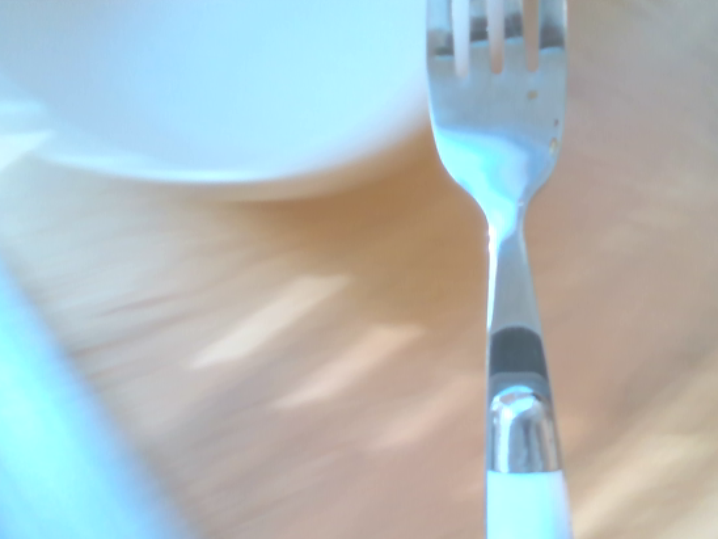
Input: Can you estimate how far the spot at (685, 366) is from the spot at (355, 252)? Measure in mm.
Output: 130 mm
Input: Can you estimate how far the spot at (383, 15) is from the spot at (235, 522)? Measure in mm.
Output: 204 mm
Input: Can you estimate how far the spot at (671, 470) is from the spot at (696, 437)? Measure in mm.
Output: 15 mm
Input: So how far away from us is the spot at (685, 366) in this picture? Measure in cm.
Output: 29.6 cm
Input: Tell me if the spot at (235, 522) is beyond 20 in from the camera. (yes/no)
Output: No
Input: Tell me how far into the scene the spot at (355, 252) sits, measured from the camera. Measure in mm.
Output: 311 mm
